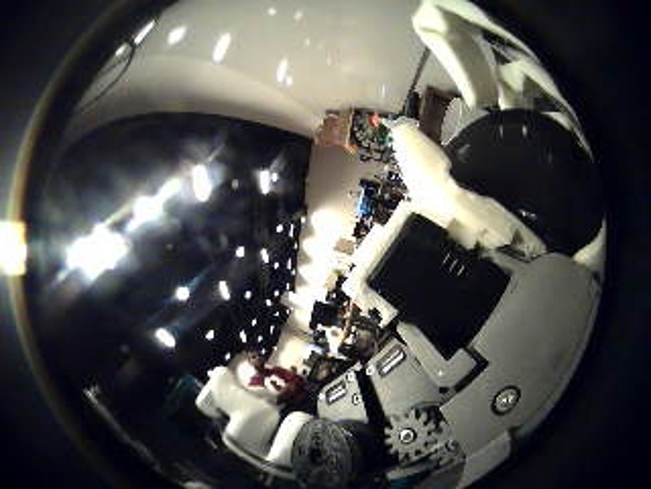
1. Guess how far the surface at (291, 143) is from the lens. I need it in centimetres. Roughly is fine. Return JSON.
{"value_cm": 466}
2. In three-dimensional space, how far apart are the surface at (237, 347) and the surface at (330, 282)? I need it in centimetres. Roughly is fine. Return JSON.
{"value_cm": 475}
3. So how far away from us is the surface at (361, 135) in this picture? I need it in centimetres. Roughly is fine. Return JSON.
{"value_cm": 101}
